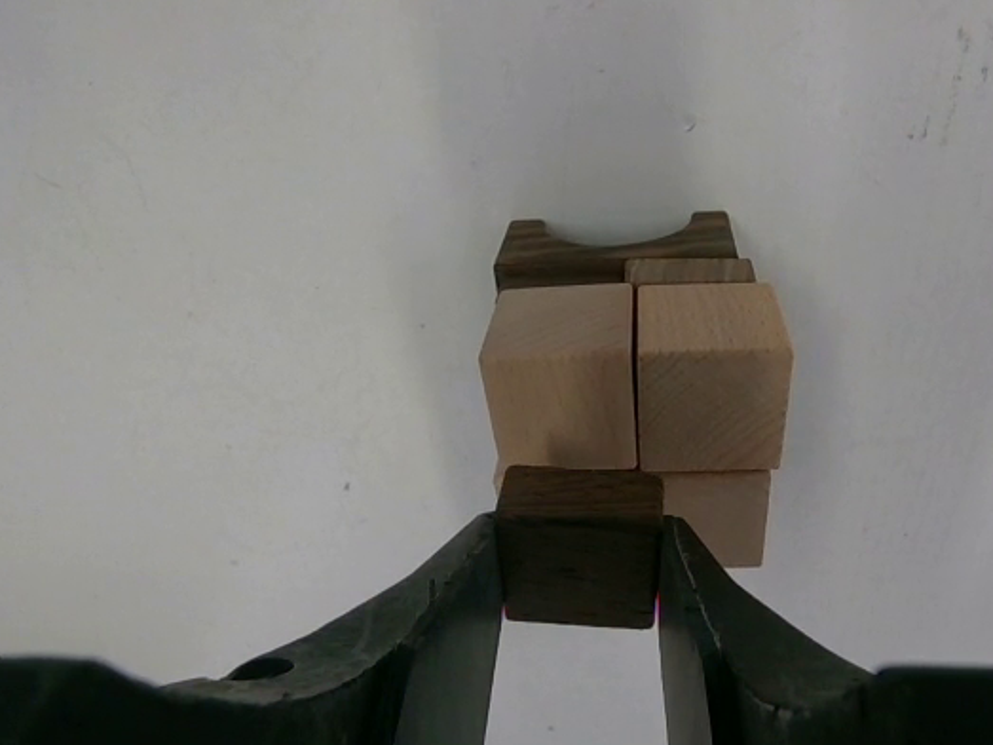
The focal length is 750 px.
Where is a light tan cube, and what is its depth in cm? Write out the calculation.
Pixel: (557, 363)
Edges: (483, 378), (631, 376)
Apparent size = √((631 - 483)² + (378 - 376)²) = 148 px
Real size ≈ 3.0 cm
Depth = focal length · real size / apparent size = 750 · 3.0 / 148 = 15.2 cm
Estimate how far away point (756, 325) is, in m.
0.150
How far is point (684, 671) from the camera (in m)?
0.092
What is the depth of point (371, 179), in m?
0.199
